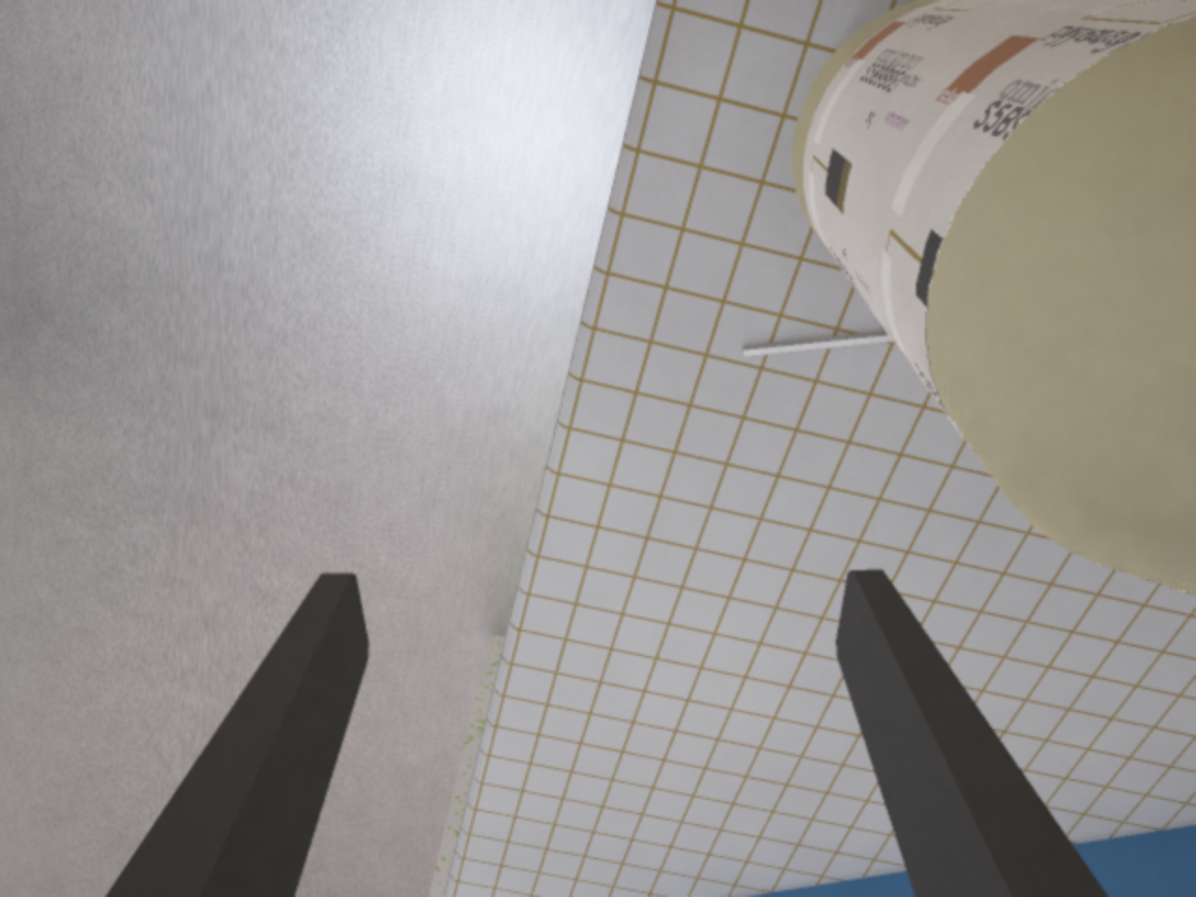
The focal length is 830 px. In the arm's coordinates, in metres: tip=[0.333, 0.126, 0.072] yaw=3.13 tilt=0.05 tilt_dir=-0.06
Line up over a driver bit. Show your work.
Driver bit: at (815, 342)
Where the gripper would land: (617, 360)
Offset right in the picture ≈ 0.048 m
Offset up in the picture ≈ 0.007 m
Picture right, in the arm's axes = (cos(yaw), sin(yaw)) = (cos(3.13), sin(3.13)) = (-1.000, 0.012)
Picture up, in the arm's axes = (-sin(yaw), cos(yaw)) = (-0.012, -1.000)
Move = offset right × picture right + offset up × picture up = 0.048 × (-1.000, 0.012) + 0.007 × (-0.012, -1.000) = (-0.048, -0.006) m
Goal = tip + move = (0.333, 0.126) + (-0.048, -0.006) = (0.285, 0.120) m
Length of the move = √((-0.048)² + (-0.006)²) = 0.048 m
Lined up before moving (within 0.02 m)? 0.048 ≥ 0.02, so no
